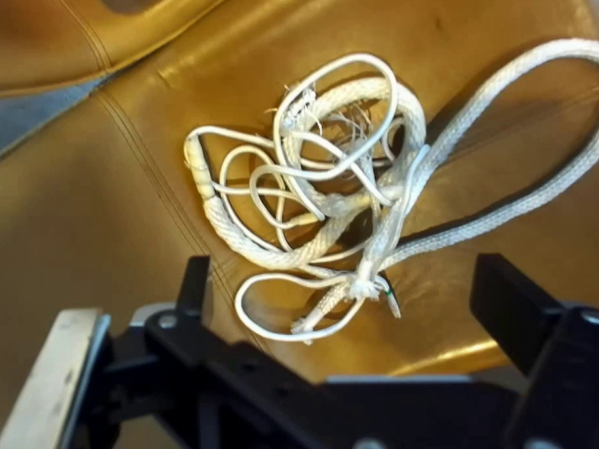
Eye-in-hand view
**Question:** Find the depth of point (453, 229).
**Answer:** approx. 45.8 cm

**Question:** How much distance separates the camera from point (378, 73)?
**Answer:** approx. 41.2 cm

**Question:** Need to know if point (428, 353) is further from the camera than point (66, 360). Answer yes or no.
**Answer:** yes

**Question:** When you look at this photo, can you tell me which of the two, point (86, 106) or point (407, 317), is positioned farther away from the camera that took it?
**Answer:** point (407, 317)

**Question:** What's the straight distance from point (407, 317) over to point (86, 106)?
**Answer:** approx. 36.2 cm

